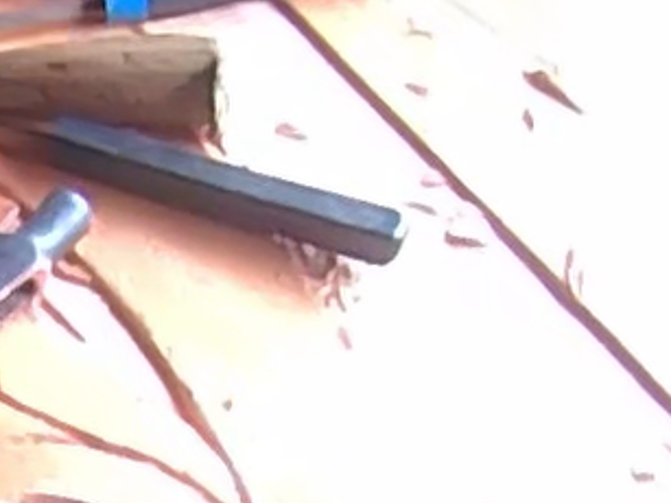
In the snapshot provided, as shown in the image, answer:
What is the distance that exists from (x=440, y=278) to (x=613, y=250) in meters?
0.10

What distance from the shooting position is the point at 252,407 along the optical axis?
529 millimetres

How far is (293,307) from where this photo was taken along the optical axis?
0.56 m

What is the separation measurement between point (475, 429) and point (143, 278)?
5.55 inches

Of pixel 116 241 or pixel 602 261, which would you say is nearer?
pixel 116 241

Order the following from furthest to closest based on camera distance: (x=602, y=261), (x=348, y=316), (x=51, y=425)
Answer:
(x=602, y=261) > (x=348, y=316) > (x=51, y=425)

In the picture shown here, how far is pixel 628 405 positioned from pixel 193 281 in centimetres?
17.4

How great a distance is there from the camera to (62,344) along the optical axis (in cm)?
54.0

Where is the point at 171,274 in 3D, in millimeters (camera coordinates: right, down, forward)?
(-65, 9, 558)

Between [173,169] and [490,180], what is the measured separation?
0.462ft

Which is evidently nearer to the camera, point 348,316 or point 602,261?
point 348,316

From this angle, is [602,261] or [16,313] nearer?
[16,313]

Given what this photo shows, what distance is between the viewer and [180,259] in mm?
563

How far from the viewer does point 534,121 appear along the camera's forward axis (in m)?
0.64

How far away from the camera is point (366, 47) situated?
653 mm

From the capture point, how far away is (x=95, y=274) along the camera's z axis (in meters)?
0.55

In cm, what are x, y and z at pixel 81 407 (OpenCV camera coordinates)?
(-9.3, 5.8, 51.7)

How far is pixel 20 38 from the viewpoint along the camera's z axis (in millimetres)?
623

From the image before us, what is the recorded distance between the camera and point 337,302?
0.56 metres

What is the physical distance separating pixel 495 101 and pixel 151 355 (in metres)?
0.20

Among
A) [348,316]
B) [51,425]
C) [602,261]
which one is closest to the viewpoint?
[51,425]

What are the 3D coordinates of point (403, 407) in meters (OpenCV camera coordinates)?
(0.025, 0.058, 0.532)

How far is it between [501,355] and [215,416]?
11.4 centimetres
